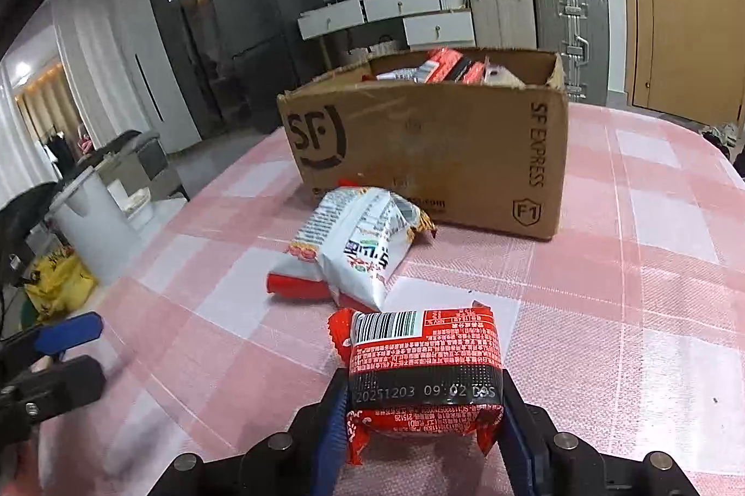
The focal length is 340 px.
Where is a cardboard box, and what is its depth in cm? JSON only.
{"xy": [476, 155], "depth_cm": 18.7}
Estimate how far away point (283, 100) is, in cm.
20.6
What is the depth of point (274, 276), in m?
0.201
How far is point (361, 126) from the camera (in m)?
0.202
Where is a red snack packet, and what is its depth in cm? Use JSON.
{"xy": [422, 370], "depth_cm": 10.1}
